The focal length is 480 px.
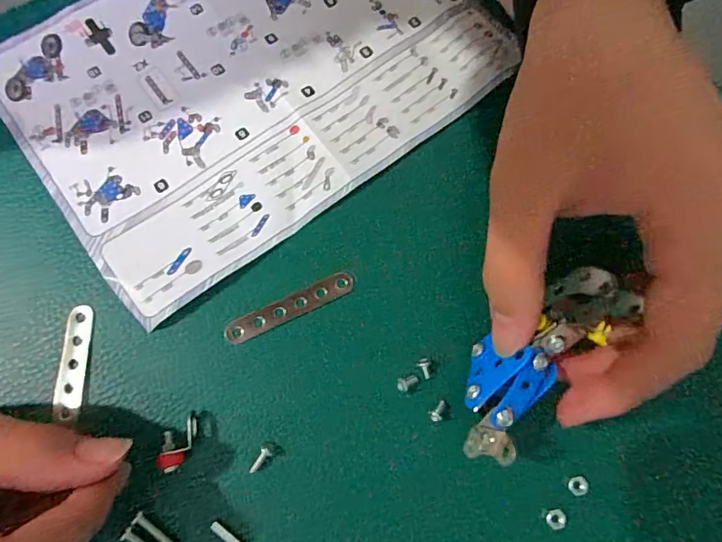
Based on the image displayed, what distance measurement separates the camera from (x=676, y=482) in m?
0.25

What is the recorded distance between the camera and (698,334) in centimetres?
14.4

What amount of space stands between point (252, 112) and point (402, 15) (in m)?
0.09

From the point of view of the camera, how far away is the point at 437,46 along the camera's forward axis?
0.24 metres

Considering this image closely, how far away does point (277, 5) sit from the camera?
251mm

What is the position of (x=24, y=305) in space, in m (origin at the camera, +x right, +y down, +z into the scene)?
(-0.168, 0.017, 0.239)

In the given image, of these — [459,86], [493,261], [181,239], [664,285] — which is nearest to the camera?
[664,285]

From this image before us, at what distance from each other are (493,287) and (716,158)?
7.7 cm

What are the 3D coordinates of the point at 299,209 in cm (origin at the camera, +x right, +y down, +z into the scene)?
(-2.9, -2.9, 22.3)

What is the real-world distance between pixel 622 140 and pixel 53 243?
271mm

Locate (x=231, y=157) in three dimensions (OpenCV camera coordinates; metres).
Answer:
(-0.062, -0.054, 0.229)

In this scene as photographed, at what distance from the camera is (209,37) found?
0.803ft

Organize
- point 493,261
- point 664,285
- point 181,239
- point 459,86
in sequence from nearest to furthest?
1. point 664,285
2. point 493,261
3. point 181,239
4. point 459,86

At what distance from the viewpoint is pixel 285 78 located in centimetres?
24.1

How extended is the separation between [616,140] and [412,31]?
13.8cm

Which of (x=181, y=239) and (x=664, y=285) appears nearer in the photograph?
(x=664, y=285)

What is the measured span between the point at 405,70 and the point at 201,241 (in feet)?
0.43

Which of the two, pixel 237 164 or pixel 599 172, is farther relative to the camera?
pixel 237 164

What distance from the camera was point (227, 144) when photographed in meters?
0.23

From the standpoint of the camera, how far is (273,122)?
0.23 metres

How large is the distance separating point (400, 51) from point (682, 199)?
0.511ft

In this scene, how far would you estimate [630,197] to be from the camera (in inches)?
5.96

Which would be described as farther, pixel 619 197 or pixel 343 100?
pixel 343 100
